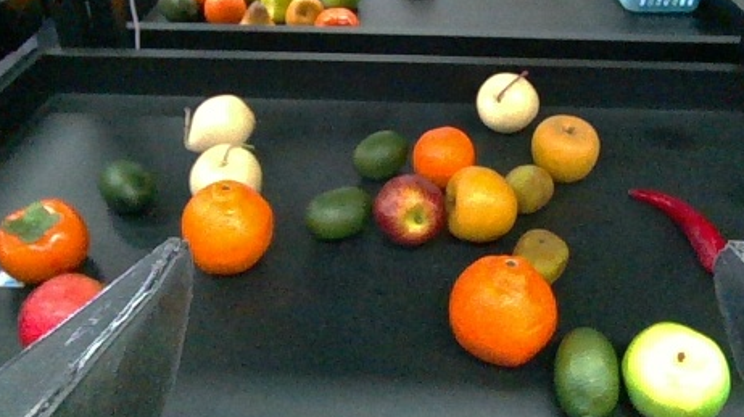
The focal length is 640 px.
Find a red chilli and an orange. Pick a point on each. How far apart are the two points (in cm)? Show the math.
Red chilli: pixel (678, 221), depth ≈ 74.6 cm
Orange: pixel (501, 309), depth ≈ 56.0 cm
Difference across the image ≈ 24.3 cm
Depth difference = 74.6 - 56.0 = 18.6 cm
Distance = √(difference across the image² + depth difference²) = √(24.3² + 18.6²) = 30.6 cm
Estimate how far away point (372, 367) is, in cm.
58.3
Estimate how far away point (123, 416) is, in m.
0.080
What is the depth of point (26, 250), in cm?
64.4
